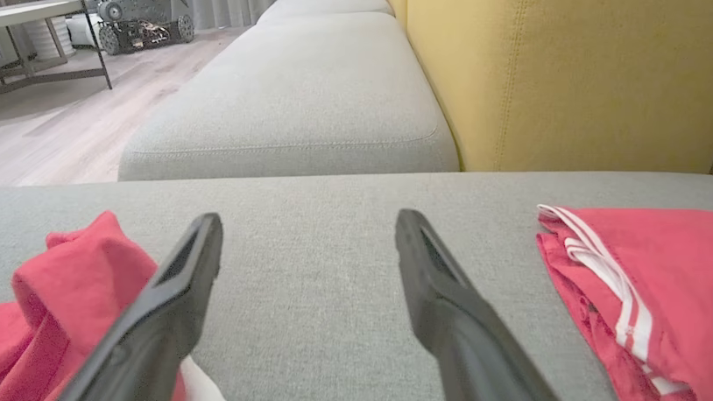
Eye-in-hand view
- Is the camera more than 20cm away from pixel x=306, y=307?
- yes
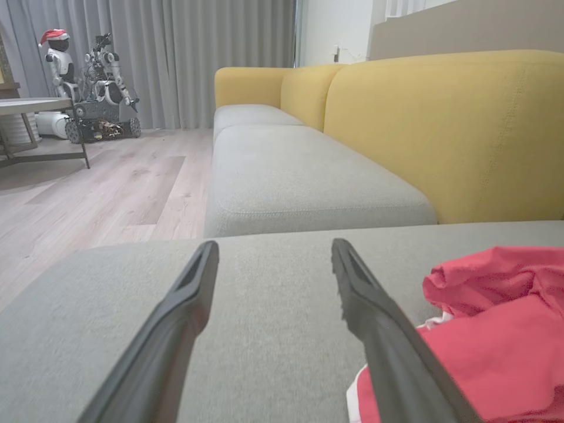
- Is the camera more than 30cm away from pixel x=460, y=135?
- yes
